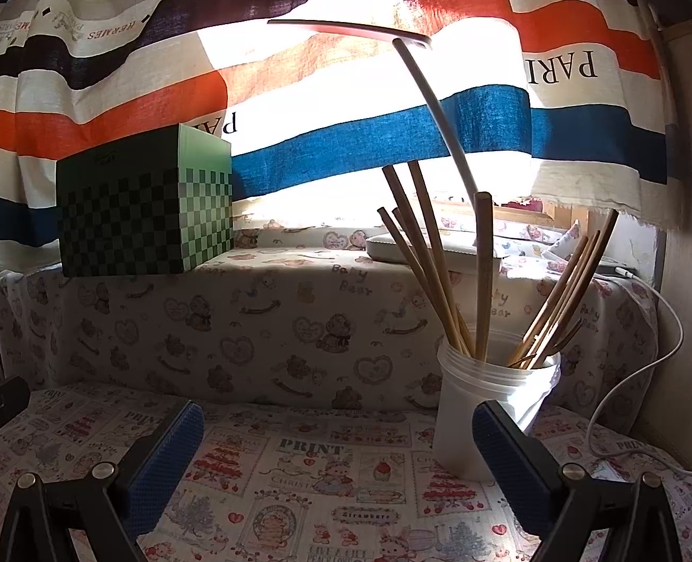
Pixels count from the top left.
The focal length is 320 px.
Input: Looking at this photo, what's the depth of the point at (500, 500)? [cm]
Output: 17.2 cm
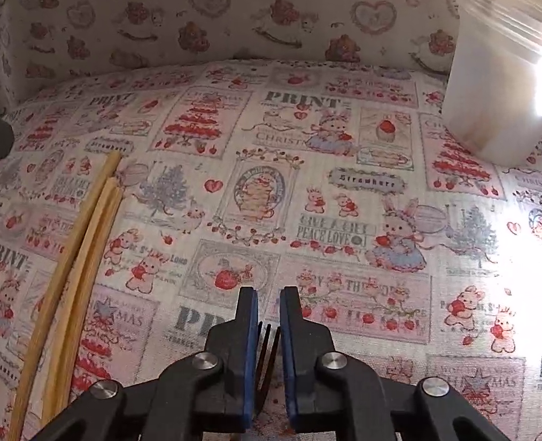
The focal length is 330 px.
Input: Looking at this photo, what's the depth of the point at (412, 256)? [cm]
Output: 15.0 cm
